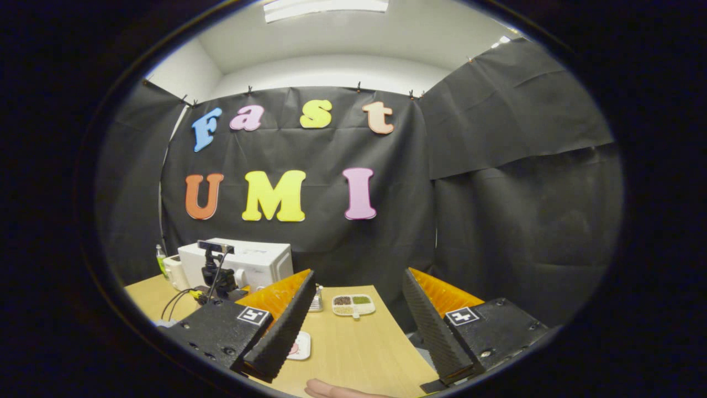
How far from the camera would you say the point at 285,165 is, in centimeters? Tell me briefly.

Around 89.6 centimeters.

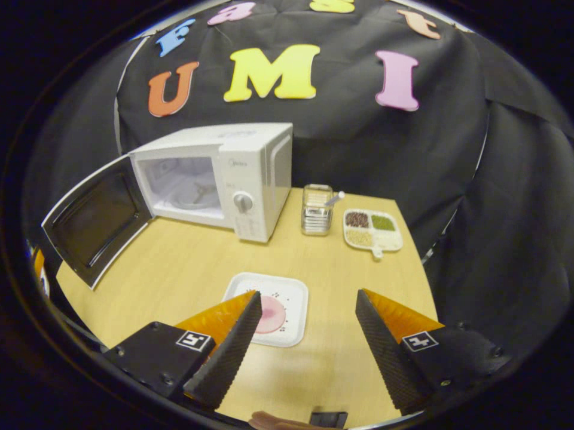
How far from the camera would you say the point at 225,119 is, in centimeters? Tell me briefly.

Around 65.1 centimeters.

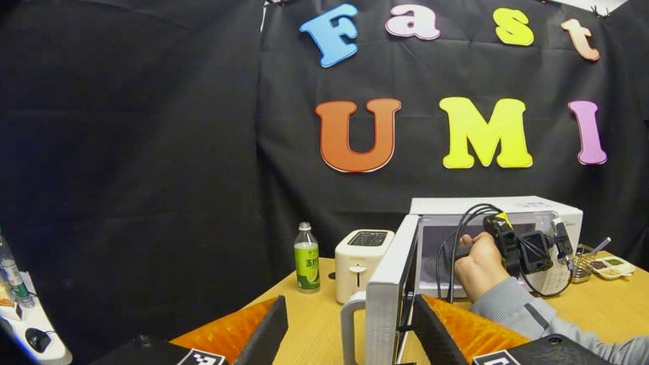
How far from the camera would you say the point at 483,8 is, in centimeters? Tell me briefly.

Around 74.9 centimeters.

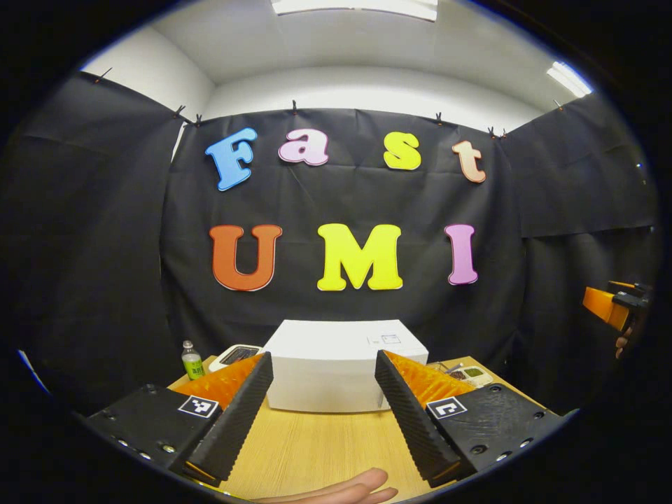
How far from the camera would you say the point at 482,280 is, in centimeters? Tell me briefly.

Around 85.1 centimeters.

